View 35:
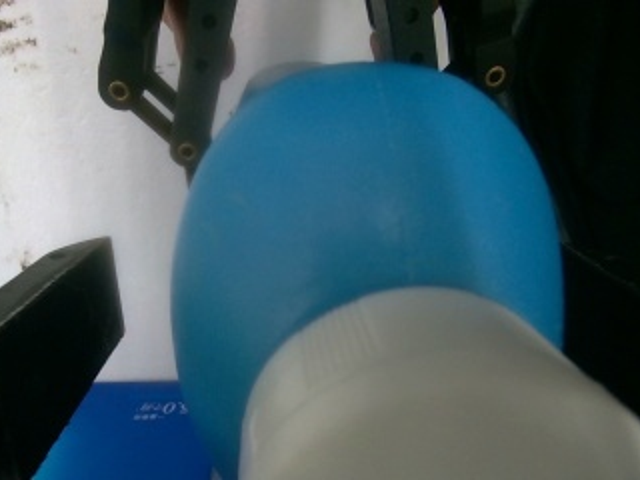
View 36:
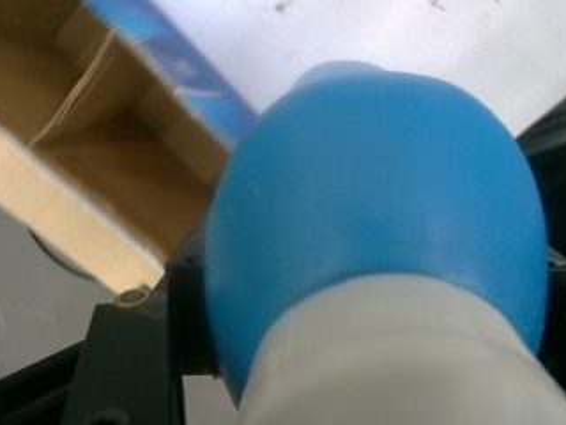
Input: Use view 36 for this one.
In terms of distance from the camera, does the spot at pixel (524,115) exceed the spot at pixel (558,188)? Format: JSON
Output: {"answer": false}
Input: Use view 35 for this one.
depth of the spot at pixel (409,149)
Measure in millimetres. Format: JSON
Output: {"answer_mm": 75}
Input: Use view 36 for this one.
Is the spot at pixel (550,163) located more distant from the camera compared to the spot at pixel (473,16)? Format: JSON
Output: {"answer": true}
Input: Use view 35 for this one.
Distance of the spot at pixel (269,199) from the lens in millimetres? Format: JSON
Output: {"answer_mm": 73}
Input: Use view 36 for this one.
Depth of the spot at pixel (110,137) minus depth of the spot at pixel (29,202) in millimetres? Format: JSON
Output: {"answer_mm": -123}
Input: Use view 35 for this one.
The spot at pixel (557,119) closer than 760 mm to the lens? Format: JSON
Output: {"answer": true}
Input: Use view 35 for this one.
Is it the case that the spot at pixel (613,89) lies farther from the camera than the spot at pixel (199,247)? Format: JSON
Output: {"answer": true}
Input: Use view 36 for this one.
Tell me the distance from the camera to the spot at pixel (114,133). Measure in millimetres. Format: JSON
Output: {"answer_mm": 355}
